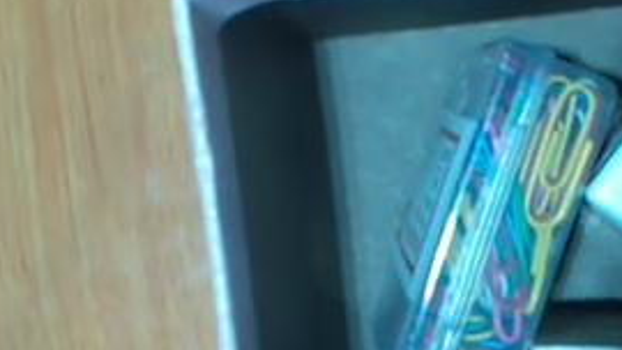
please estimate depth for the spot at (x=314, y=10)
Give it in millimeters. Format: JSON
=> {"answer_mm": 212}
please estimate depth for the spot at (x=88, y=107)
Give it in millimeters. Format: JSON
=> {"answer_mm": 260}
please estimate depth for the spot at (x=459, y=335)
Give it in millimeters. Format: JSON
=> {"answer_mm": 195}
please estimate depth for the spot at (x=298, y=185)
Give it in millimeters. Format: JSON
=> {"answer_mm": 227}
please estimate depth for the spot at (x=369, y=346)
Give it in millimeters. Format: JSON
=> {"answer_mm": 244}
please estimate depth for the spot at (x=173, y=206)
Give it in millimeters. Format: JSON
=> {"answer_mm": 256}
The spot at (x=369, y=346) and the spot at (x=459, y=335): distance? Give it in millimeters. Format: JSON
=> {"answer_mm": 52}
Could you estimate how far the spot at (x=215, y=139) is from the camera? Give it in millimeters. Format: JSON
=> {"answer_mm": 179}
